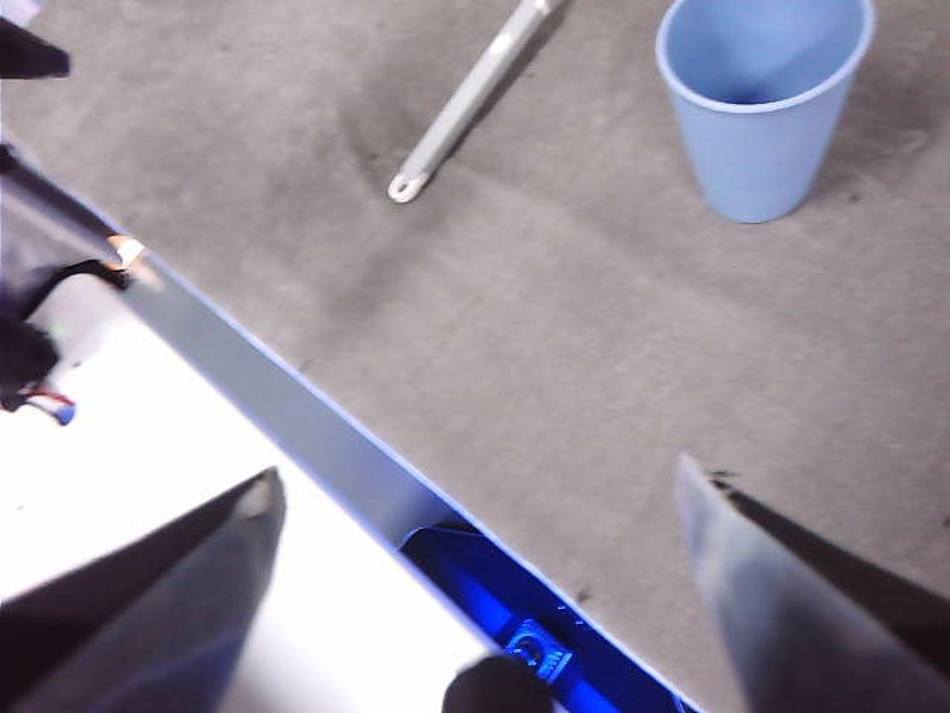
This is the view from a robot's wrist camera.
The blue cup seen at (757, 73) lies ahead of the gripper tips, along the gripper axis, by 236 mm.
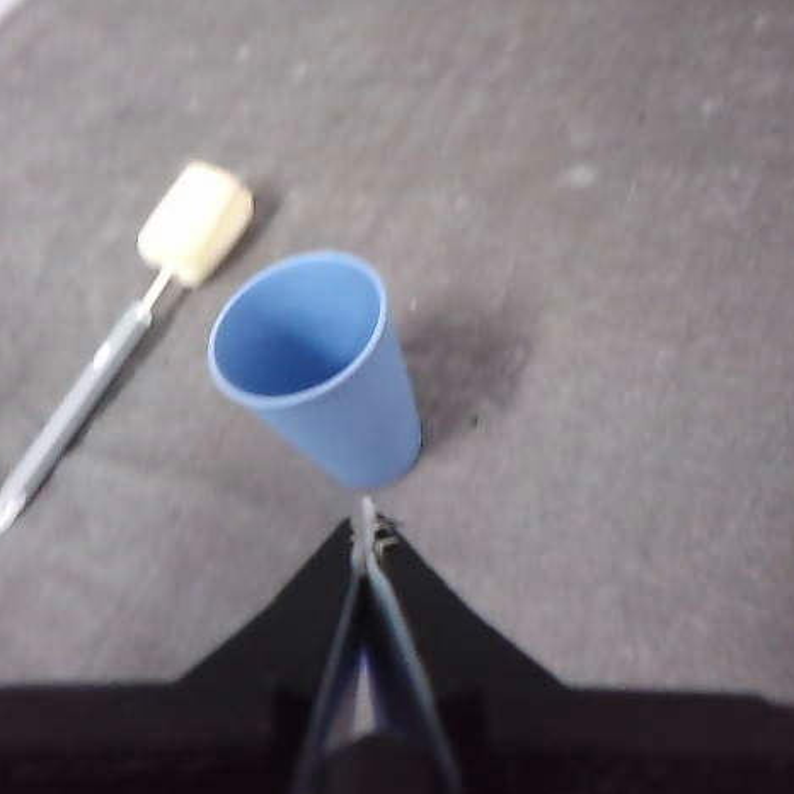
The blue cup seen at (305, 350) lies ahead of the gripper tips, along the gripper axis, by 255 mm.
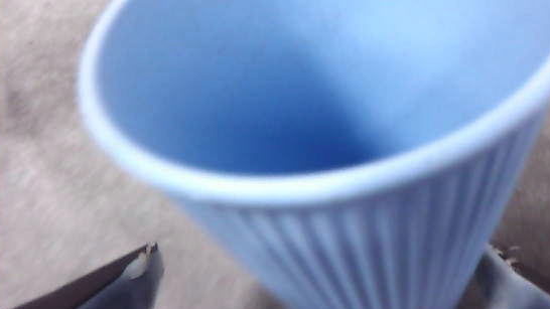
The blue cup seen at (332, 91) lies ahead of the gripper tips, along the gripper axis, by 15 mm.
